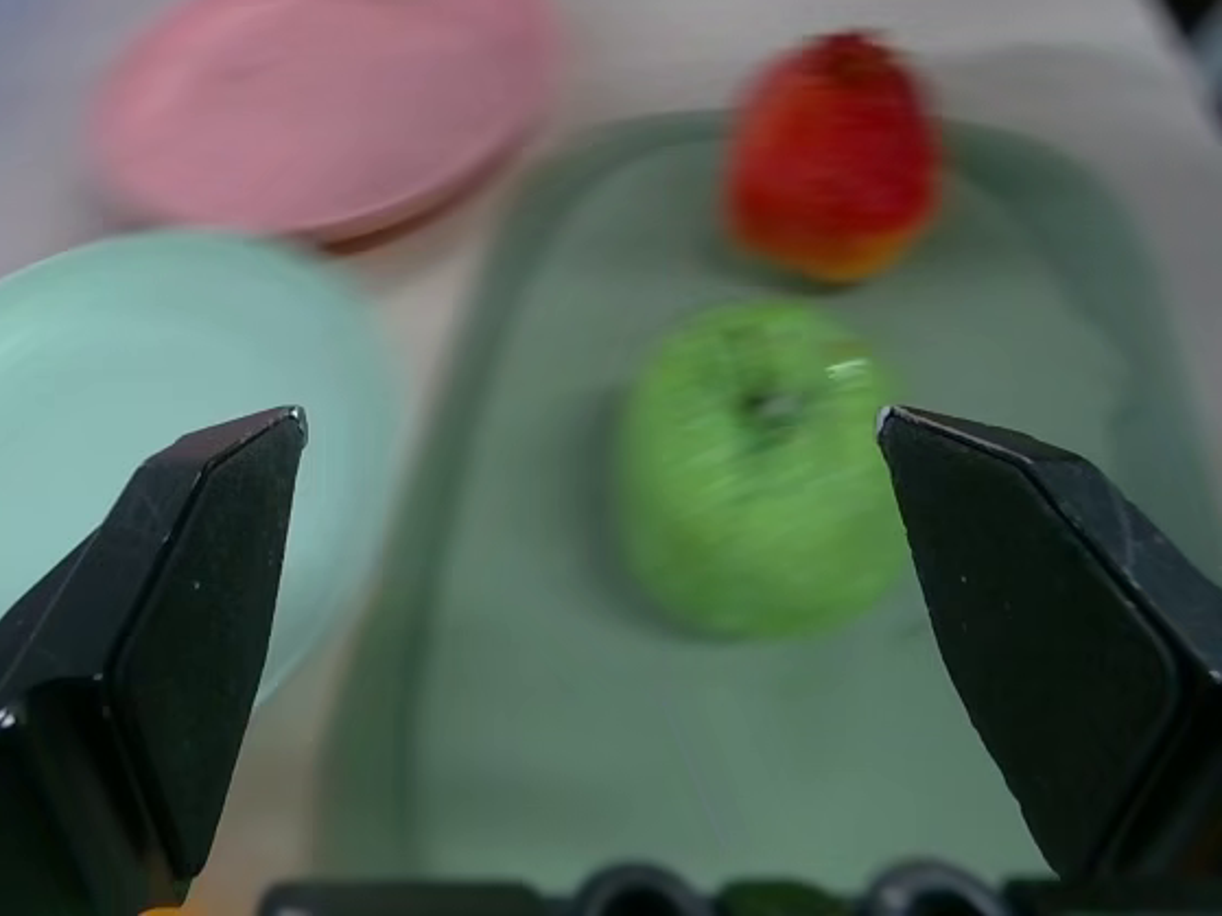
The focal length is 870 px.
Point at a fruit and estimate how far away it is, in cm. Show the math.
Position in the image: (836, 149)
Opposite edges: (824, 280), (844, 33)
Size in pixels = sqrt((844 - 824)^2 + (280 - 33)^2) = 248 px
True size: about 6.9 cm
Depth = focal length * true size / size in pixels = 870 * 6.9 / 248 = 24.2 cm
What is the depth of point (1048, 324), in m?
0.250
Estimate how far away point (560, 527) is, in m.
0.232
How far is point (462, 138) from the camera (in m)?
0.332
